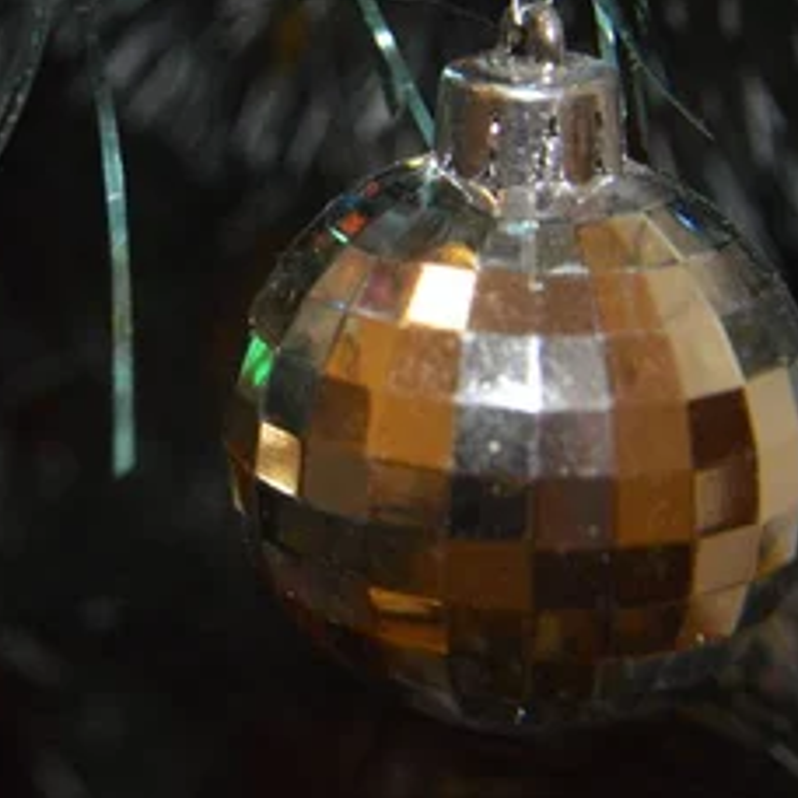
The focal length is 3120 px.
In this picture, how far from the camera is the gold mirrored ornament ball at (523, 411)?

10 in

